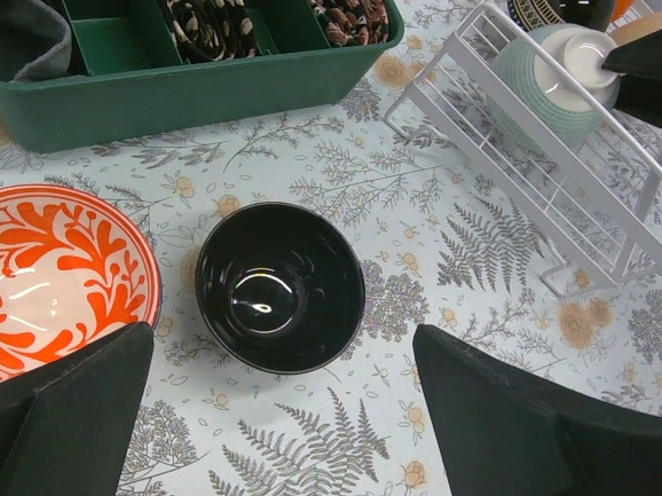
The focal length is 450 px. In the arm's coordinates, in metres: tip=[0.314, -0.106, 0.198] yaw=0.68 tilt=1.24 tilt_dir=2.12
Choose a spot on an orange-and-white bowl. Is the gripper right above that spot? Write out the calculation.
Orange-and-white bowl: at (41, 268)
Where the gripper would land: (193, 386)
Gap right in the image ~ -0.101 m
Gap up in the image ~ 0.061 m
Image right, in the arm's axes = (cos(yaw), sin(yaw)) = (cos(0.68), sin(0.68)) = (0.778, 0.629)
Image up, in the arm's axes = (-sin(yaw), cos(yaw)) = (-0.629, 0.778)
Move = gap right * image right + gap up * image up = -0.101 * (0.778, 0.629) + 0.061 * (-0.629, 0.778) = (-0.117, -0.016) m
New position = tip + move = (0.314, -0.106) + (-0.117, -0.016) = (0.197, -0.122) m
Length of the move = sqrt((-0.117)**2 + (-0.016)**2) = 0.118 m
Lined up (within 0.02 m)? 0.118 >= 0.02, so no
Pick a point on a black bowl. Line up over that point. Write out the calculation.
Black bowl: at (278, 275)
Where the gripper would land: (193, 386)
Gap right in the image ~ 0.053 m
Gap up in the image ~ 0.080 m
Image right, in the arm's axes = (cos(yaw), sin(yaw)) = (cos(0.68), sin(0.68)) = (0.778, 0.629)
Image up, in the arm's axes = (-sin(yaw), cos(yaw)) = (-0.629, 0.778)
Move = gap right * image right + gap up * image up = 0.053 * (0.778, 0.629) + 0.080 * (-0.629, 0.778) = (-0.009, 0.096) m
New position = tip + move = (0.314, -0.106) + (-0.009, 0.096) = (0.305, -0.010) m
Length of the move = sqrt((-0.009)**2 + 0.096**2) = 0.096 m
Lined up before the move (within 0.02 m)? 0.096 >= 0.02, so no
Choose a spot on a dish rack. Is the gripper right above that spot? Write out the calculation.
Dish rack: at (605, 205)
Where the gripper would land: (193, 386)
Gap right in the image ~ 0.291 m
Gap up in the image ~ 0.139 m
Image right, in the arm's axes = (cos(yaw), sin(yaw)) = (cos(0.68), sin(0.68)) = (0.778, 0.629)
Image up, in the arm's axes = (-sin(yaw), cos(yaw)) = (-0.629, 0.778)
Move = gap right * image right + gap up * image up = 0.291 * (0.778, 0.629) + 0.139 * (-0.629, 0.778) = (0.139, 0.291) m
New position = tip + move = (0.314, -0.106) + (0.139, 0.291) = (0.453, 0.185) m
Length of the move = sqrt(0.139**2 + 0.291**2) = 0.322 m
Lined up (within 0.02 m)? 0.322 >= 0.02, so no
